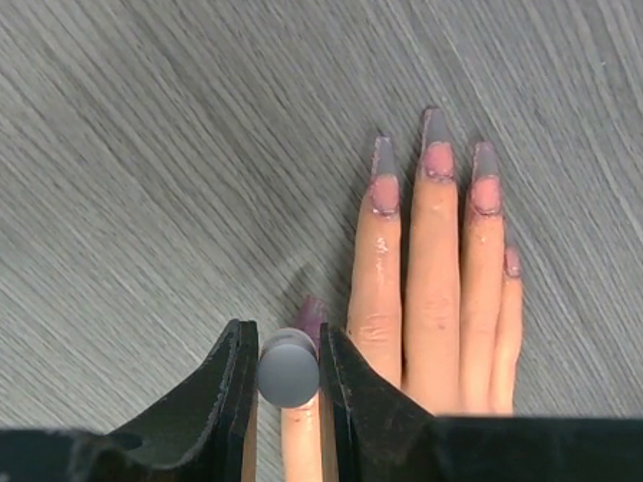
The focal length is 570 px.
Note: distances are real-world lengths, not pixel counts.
The direct distance between point (606, 26) and point (521, 294) works out to 9 centimetres.
In camera coordinates, point (96, 454) has a depth of 4 centimetres.
Point (293, 448) lies at roughly 19 centimetres from the camera.
The distance from the camera to point (447, 388) is 19 centimetres.
The distance between the lens and point (583, 59) is 19 centimetres.
Seen from the camera, point (76, 114) lies at a depth of 16 centimetres.
